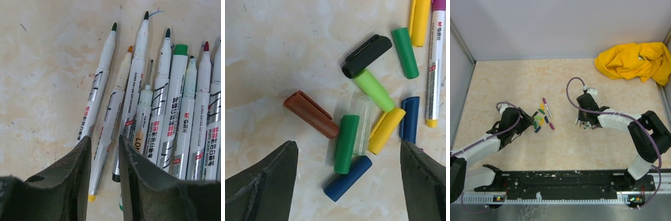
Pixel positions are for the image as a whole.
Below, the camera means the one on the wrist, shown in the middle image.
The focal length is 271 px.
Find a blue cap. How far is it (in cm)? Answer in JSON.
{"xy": [348, 177], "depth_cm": 19.6}
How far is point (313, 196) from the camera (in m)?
0.193
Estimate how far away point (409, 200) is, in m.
0.123
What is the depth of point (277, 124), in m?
0.170
